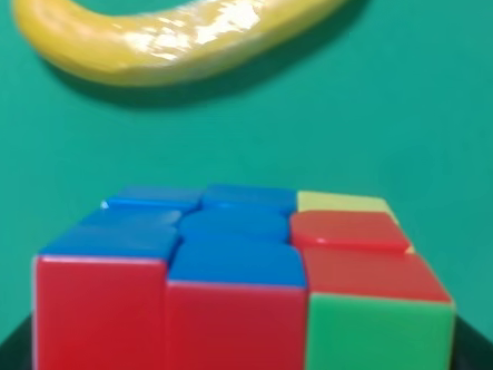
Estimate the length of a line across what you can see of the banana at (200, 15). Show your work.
Actual span ≈ 14.3 cm
Opposite edges: (18, 26), (336, 8)
Apparent span = √((336 - 18)² + (26 - 8)²) = 319 px
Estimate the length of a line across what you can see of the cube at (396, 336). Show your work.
Actual span ≈ 1.8 cm
Opposite edges: (308, 336), (452, 337)
Apparent span = √((452 - 308)² + (337 - 336)²) = 144 px
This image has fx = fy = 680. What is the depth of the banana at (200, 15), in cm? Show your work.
Distance from the camera = focal length · actual span / apparent span = 680 · 14.3 / 319 = 30.5 cm
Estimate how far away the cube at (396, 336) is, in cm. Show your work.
Distance from the camera = focal length · actual span / apparent span = 680 · 1.8 / 144 = 8.5 cm
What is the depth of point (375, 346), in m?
0.09
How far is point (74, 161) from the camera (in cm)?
33.6
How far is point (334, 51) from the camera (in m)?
0.31
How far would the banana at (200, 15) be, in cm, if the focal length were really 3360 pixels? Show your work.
Distance from the camera = focal length · actual span / apparent span = 3360 · 14.3 / 319 = 150.6 cm
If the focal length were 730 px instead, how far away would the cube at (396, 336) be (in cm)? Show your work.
Distance from the camera = focal length · actual span / apparent span = 730 · 1.8 / 144 = 9.1 cm
